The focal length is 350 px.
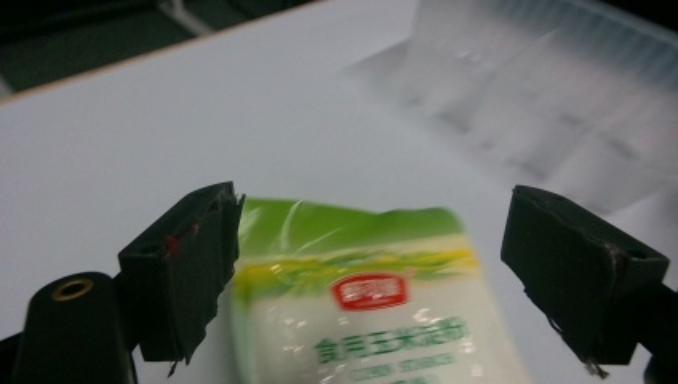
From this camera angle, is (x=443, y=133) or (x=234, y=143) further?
(x=443, y=133)

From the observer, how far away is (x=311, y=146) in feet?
0.867

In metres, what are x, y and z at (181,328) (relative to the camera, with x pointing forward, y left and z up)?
(0.067, 0.031, -0.027)

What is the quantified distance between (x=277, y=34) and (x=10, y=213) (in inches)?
10.86

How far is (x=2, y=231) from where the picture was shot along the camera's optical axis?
18.4cm

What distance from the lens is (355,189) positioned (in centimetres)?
24.4

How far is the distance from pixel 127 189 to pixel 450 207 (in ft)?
0.700

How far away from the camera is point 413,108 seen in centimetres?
31.8

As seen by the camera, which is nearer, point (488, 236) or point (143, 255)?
point (143, 255)

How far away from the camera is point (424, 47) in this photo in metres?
0.291

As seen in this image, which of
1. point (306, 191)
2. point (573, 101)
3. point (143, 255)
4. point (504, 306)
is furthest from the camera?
point (573, 101)

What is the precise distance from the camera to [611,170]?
24.3 cm

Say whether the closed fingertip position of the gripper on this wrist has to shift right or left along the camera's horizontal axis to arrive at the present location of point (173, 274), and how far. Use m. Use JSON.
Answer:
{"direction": "left", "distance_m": 0.041}

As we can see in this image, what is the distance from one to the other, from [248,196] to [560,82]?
0.328 meters

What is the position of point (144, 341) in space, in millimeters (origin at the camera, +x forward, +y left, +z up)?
(66, 37, -29)

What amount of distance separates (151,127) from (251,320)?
0.173 m

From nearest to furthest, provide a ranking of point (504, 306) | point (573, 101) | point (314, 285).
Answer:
1. point (314, 285)
2. point (504, 306)
3. point (573, 101)

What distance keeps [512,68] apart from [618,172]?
0.178 m

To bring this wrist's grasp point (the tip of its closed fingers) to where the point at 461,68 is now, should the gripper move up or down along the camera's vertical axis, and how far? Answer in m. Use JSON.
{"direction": "up", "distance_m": 0.107}

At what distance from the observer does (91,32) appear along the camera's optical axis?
144.6 cm

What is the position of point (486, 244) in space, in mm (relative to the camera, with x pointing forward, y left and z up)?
(232, -99, -35)

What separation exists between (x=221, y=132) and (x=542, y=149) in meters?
0.246

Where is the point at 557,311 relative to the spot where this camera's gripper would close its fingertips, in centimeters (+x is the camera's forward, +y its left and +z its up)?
(-3.6, -4.0, -1.9)

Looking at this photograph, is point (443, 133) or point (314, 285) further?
point (443, 133)

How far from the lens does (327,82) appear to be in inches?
12.71

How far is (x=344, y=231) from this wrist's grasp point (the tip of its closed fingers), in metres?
0.088

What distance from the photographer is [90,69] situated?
129.7 cm
